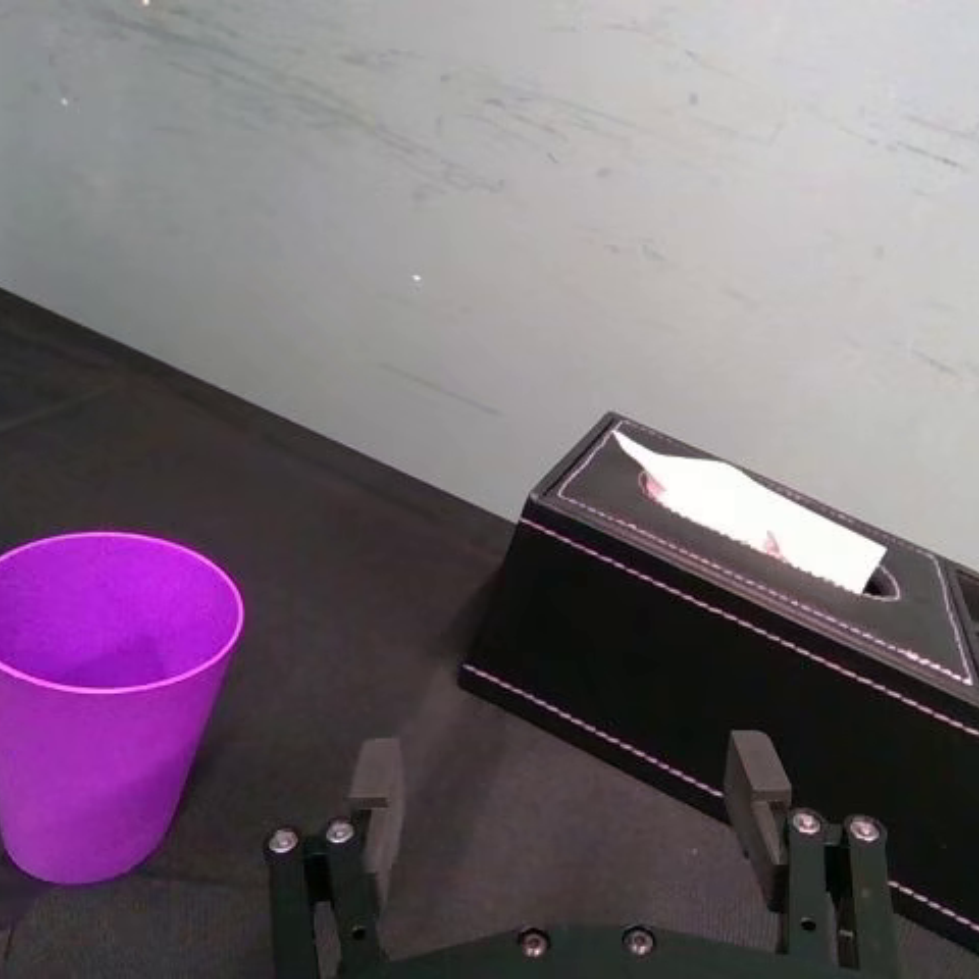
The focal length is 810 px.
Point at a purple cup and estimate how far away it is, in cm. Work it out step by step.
Pixel: (100, 633)
Opposite edges: (86, 533), (146, 856)
Apparent size = √((146 - 86)² + (856 - 533)²) = 329 px
Physical size ≈ 9.3 cm
Depth = focal length · physical size / apparent size = 810 · 9.3 / 329 = 22.9 cm
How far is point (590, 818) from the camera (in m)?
0.300
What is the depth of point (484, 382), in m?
0.731
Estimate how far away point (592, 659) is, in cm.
31.3
